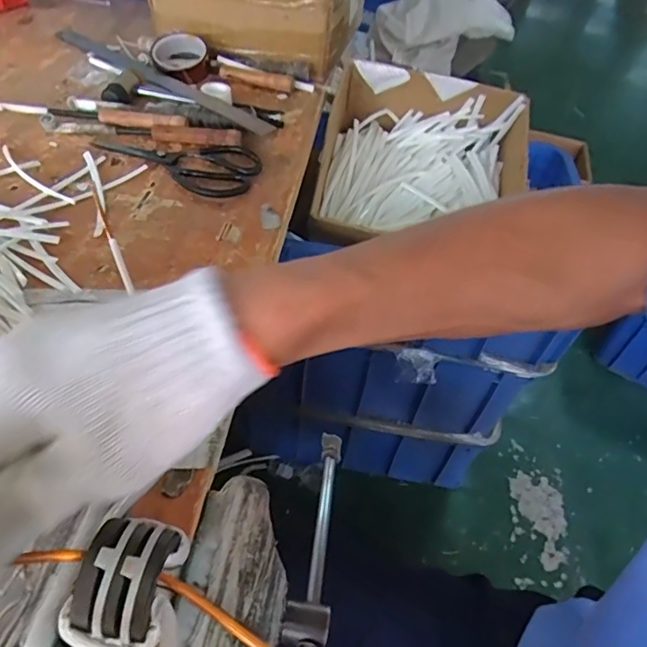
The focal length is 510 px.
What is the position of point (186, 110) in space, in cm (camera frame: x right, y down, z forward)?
(-20.7, -32.0, 77.1)

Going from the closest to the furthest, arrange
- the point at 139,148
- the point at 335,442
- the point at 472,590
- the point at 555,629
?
the point at 335,442 < the point at 555,629 < the point at 472,590 < the point at 139,148

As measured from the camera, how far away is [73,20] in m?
1.056

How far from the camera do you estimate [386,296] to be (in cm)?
22.4

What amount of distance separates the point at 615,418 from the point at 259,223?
136.0 cm

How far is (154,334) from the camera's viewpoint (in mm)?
186

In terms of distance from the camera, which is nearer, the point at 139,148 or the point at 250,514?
the point at 250,514

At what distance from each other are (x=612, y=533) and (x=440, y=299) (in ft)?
4.277

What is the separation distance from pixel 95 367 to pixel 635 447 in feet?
5.466

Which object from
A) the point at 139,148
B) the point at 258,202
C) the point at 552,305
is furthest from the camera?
the point at 139,148

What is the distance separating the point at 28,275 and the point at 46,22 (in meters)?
0.803

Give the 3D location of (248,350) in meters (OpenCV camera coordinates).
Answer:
(-0.029, 0.010, 0.194)

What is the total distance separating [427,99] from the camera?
102.7 centimetres

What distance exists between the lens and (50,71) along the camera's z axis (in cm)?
88.6

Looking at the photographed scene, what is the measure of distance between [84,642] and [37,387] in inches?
4.29

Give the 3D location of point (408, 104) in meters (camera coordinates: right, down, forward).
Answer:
(0.173, -0.443, 1.039)

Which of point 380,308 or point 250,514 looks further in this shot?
point 250,514

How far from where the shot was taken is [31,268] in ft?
1.759

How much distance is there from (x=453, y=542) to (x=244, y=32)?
1.167 m

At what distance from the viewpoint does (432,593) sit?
0.527 meters

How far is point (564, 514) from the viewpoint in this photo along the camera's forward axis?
4.205 feet

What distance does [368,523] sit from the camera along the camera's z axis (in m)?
1.183
